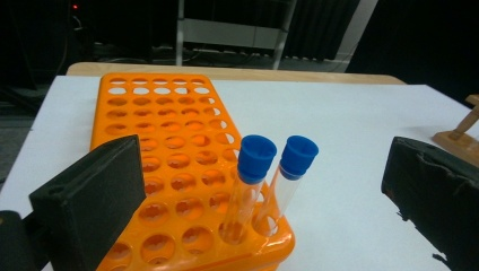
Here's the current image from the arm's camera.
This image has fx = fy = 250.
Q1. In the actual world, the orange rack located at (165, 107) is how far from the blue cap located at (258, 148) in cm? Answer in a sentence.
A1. The distance is about 16.0 cm.

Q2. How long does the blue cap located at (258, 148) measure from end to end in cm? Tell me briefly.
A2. Somewhere around 2.3 cm.

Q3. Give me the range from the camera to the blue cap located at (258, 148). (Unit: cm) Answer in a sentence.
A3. The camera is 11.3 cm from the blue cap located at (258, 148).

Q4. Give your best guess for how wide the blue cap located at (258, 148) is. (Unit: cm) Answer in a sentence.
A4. I'd estimate 1.4 cm.

